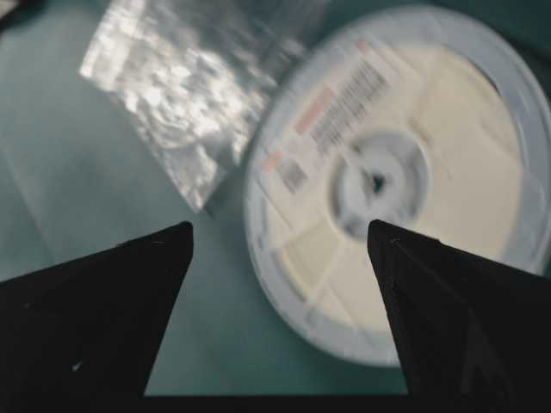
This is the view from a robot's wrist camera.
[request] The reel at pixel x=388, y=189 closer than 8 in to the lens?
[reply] No
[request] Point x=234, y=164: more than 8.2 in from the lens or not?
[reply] Yes
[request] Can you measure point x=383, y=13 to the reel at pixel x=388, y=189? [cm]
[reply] 10.2 cm
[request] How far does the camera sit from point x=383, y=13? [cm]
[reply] 31.1 cm
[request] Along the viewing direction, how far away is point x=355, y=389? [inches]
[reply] 11.4 in
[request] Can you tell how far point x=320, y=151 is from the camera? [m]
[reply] 0.318 m
